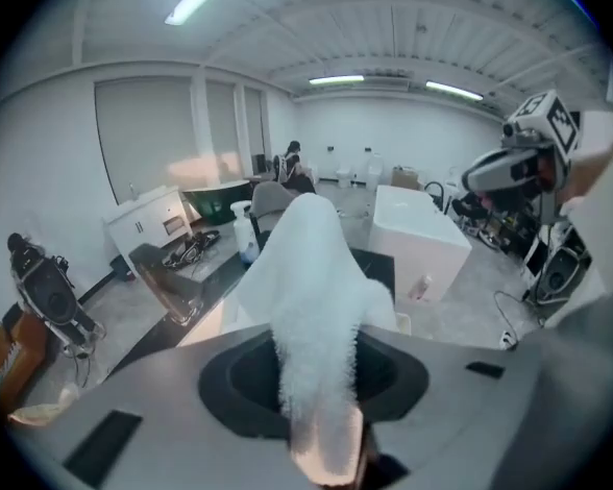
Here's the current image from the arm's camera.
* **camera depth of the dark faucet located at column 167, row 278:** 24 centimeters.
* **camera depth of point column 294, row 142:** 232 centimeters.
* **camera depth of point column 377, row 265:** 44 centimeters.
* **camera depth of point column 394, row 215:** 202 centimeters.
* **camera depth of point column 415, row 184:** 329 centimeters.
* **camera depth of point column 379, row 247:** 110 centimeters.
